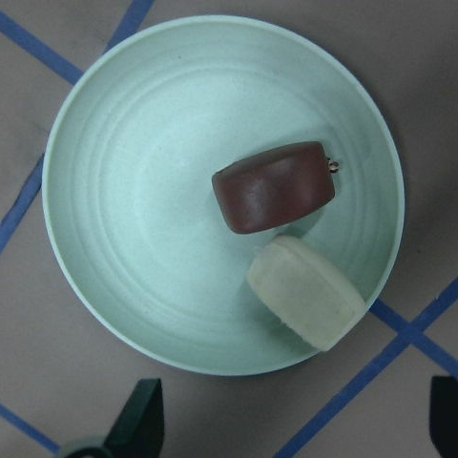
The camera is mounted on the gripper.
If I'm looking through this camera, how far away is the dark reddish-brown rounded bun?
a) 0.122 metres
b) 0.216 metres
b) 0.216 metres
The pale green round plate — depth?
a) 0.154 metres
b) 0.089 metres
c) 0.268 metres
c) 0.268 metres
Could a parallel gripper set to 0.092 metres close around the dark reddish-brown rounded bun?
a) Yes
b) No
a) Yes
What's the biggest dimension of the dark reddish-brown rounded bun?
a) 0.286 metres
b) 0.138 metres
c) 0.592 metres
d) 0.067 metres
d) 0.067 metres
Next, the distance between the pale green round plate at pixel column 122, row 239 and the dark reddish-brown rounded bun at pixel column 274, row 187.
a) 0.050 metres
b) 0.108 metres
b) 0.108 metres
